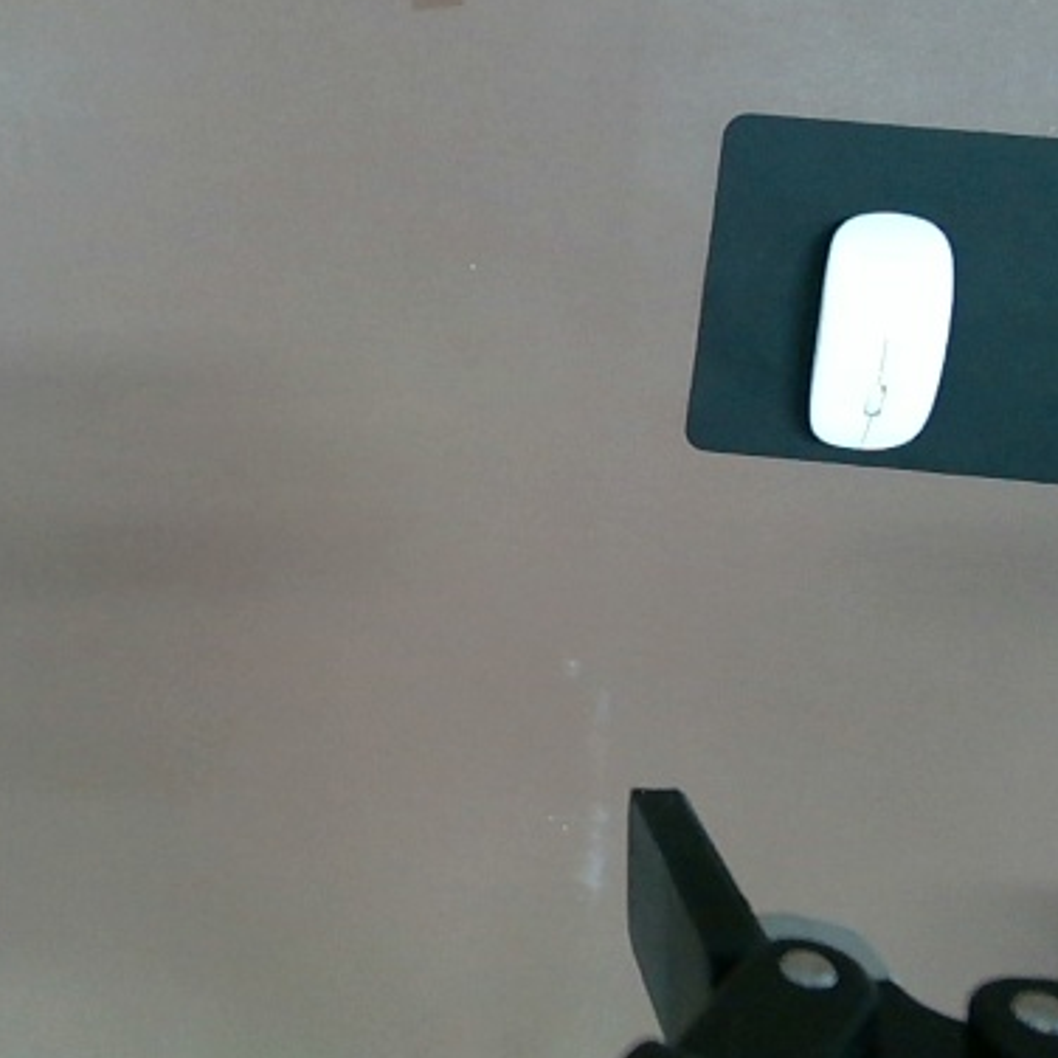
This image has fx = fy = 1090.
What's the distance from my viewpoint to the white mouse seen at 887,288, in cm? 49.6 cm.
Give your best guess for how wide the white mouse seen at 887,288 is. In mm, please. 58 mm.
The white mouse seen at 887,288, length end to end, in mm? 110 mm.
